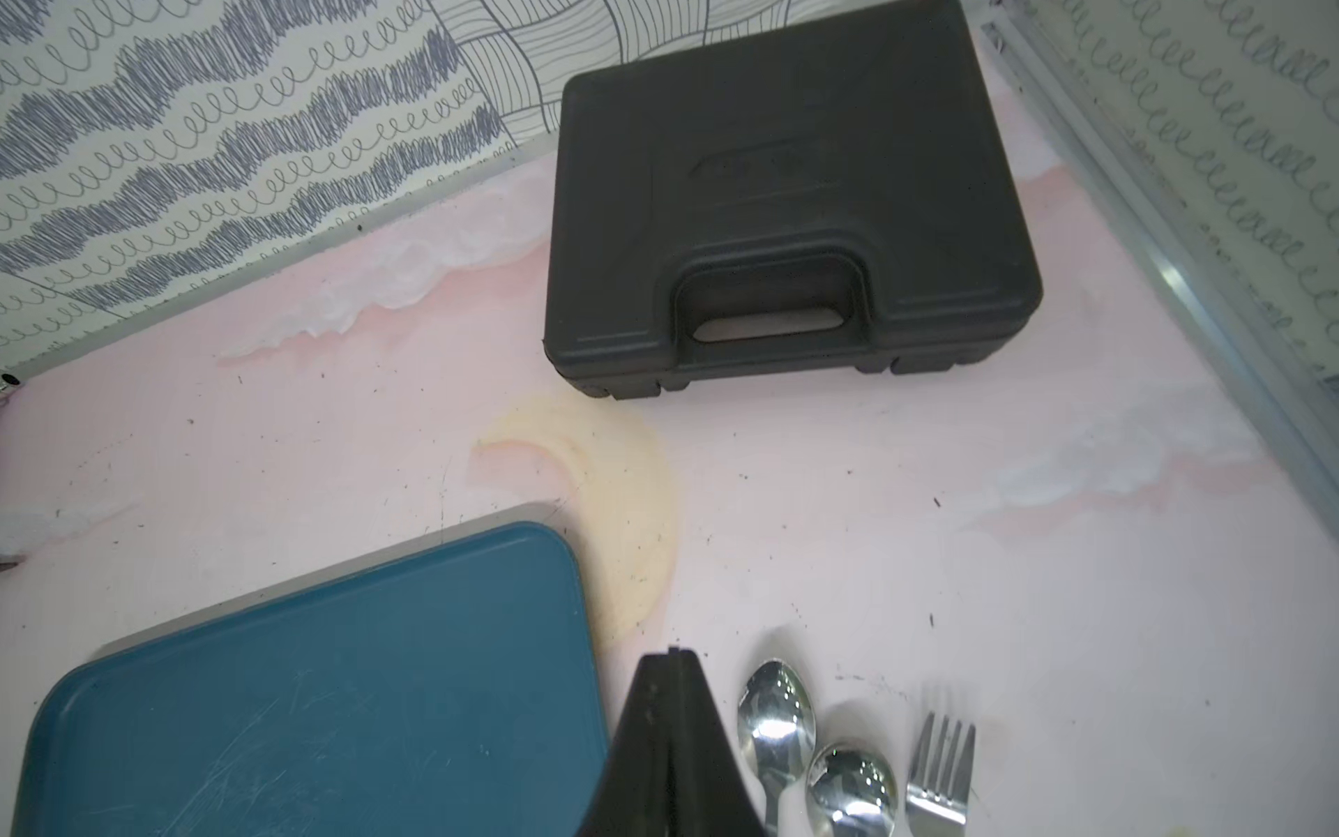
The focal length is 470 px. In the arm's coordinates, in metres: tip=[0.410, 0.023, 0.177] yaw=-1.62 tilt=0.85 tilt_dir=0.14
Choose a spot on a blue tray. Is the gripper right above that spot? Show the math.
Blue tray: at (388, 702)
Where the gripper would land: (729, 634)
Error right in the image ≈ -0.193 m
Error up in the image ≈ -0.037 m
Image right, in the arm's axes = (cos(yaw), sin(yaw)) = (cos(-1.62), sin(-1.62)) = (-0.049, -0.999)
Image up, in the arm's axes = (-sin(yaw), cos(yaw)) = (0.999, -0.049)
Move = error right × image right + error up × image up = -0.193 × (-0.049, -0.999) + (-0.037) × (0.999, -0.049) = (-0.028, 0.195) m
New position = tip + move = (0.410, 0.023) + (-0.028, 0.195) = (0.382, 0.218) m
Length of the move = √((-0.028)² + 0.195²) = 0.197 m
Lined up (within 0.02 m)? 0.197 ≥ 0.02, so no
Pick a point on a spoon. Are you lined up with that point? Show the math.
Spoon: at (853, 782)
Where the gripper would land: (729, 634)
Error right in the image ≈ 0.051 m
Error up in the image ≈ -0.051 m
Image right, in the arm's axes = (cos(yaw), sin(yaw)) = (cos(-1.62), sin(-1.62)) = (-0.049, -0.999)
Image up, in the arm's axes = (-sin(yaw), cos(yaw)) = (0.999, -0.049)
Move = error right × image right + error up × image up = 0.051 × (-0.049, -0.999) + (-0.051) × (0.999, -0.049) = (-0.053, -0.048) m
New position = tip + move = (0.410, 0.023) + (-0.053, -0.048) = (0.357, -0.025) m
Length of the move = √((-0.053)² + (-0.048)²) = 0.072 m
Lined up (within 0.02 m)? 0.072 ≥ 0.02, so no
